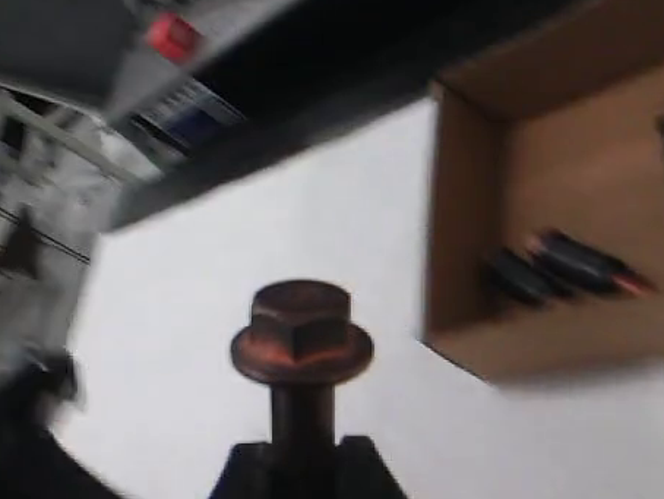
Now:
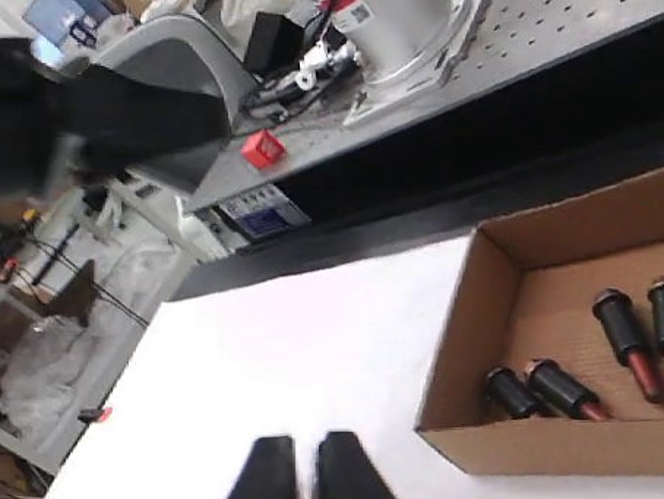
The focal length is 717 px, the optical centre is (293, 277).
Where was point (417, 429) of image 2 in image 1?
[421, 339]
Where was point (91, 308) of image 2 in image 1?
[36, 256]
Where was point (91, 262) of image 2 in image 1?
[25, 207]
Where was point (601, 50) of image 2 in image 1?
out of view
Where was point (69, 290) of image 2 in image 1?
[11, 241]
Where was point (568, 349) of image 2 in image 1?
[574, 212]
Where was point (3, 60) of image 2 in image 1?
moved
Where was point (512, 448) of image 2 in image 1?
[534, 345]
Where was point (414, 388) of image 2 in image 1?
[399, 289]
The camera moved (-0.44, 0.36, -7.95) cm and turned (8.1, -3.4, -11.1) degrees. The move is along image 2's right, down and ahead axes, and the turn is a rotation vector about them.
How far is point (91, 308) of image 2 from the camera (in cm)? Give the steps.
In image 1: (36, 256)
Lens distortion: small
Corrected for the turn = (36, 256) rotated by (-8.1, 3.4, 11.1) degrees = (82, 312)
Parallax in x = 82 - 91 = -9 px, too small to triangulate
Estimated depth ≈ 284.3 cm
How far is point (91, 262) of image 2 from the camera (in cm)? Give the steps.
In image 1: (25, 207)
Lens distortion: small
Corrected for the turn = (25, 207) rotated by (-8.1, 3.4, 11.1) degrees = (83, 264)
Parallax in x = 83 - 91 = -8 px, too small to triangulate
Estimated depth ≈ 302.9 cm
